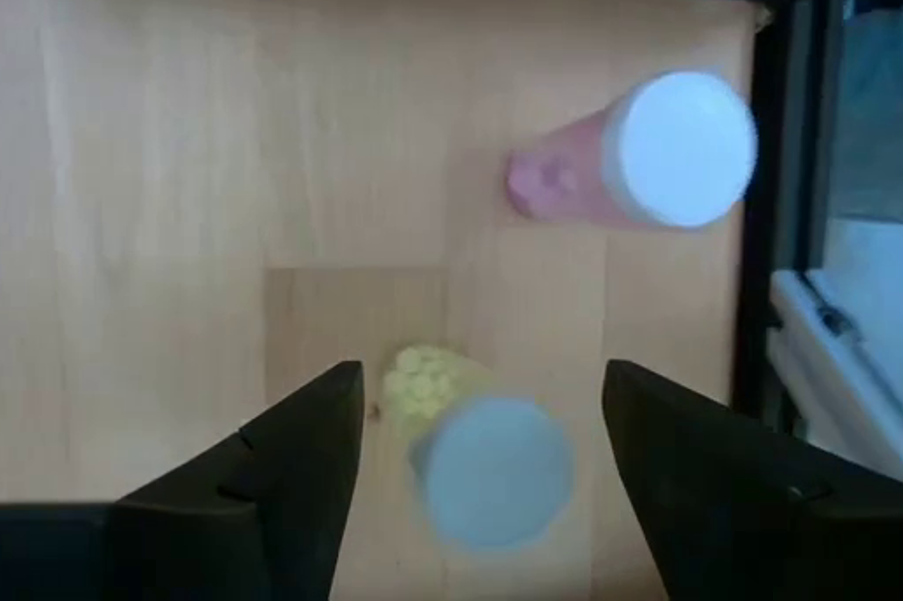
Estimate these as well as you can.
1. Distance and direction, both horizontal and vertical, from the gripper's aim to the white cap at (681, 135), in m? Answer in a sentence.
Centering the claw on the white cap at (681, 135) means moving it 0.032 m to the right and 0.048 m up.
